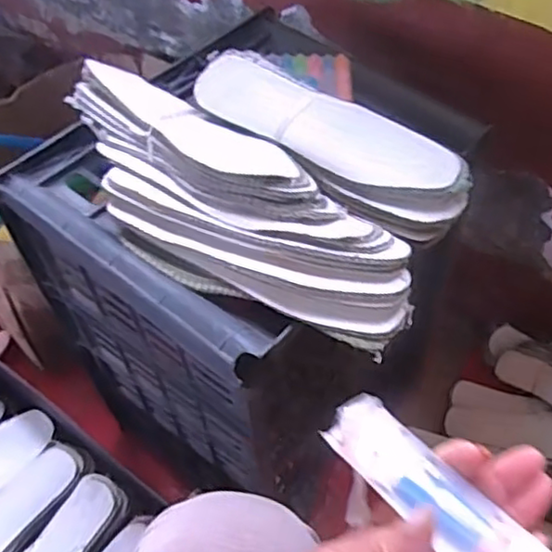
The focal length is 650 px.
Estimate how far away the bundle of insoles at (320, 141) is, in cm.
51.6
